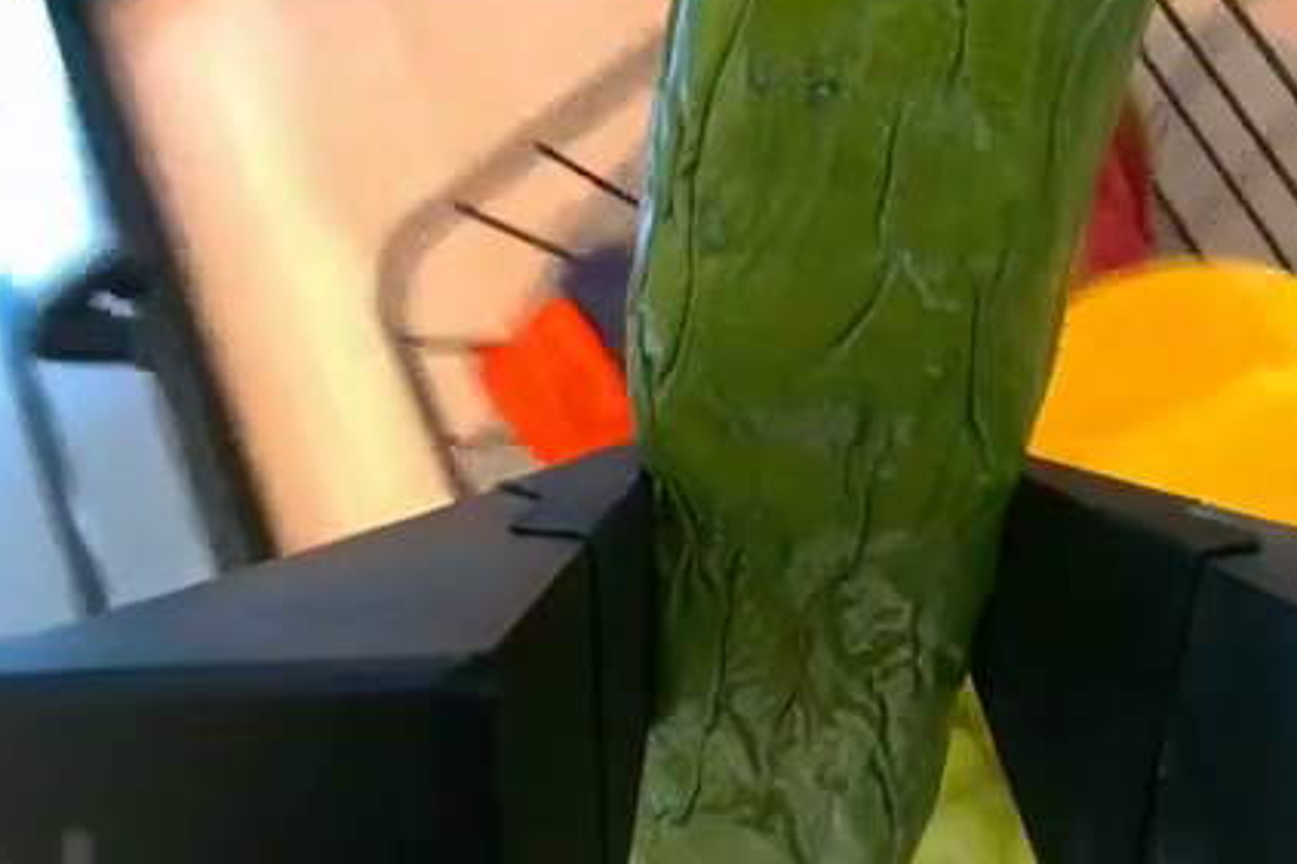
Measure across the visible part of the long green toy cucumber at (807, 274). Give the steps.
Real size ≈ 3.5 cm
Opposite edges: (641, 226), (1054, 345)
Size in pixels = √((1054 - 641)² + (345 - 226)²) = 430 px
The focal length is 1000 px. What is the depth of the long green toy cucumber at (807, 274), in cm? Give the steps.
Depth = focal length · real size / size in pixels = 1000 · 3.5 / 430 = 8.1 cm
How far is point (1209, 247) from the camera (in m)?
0.299
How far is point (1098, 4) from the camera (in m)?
0.073
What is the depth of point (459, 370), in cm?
40.7
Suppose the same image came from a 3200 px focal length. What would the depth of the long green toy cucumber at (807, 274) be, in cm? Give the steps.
Depth = focal length · real size / size in pixels = 3200 · 3.5 / 430 = 26.0 cm
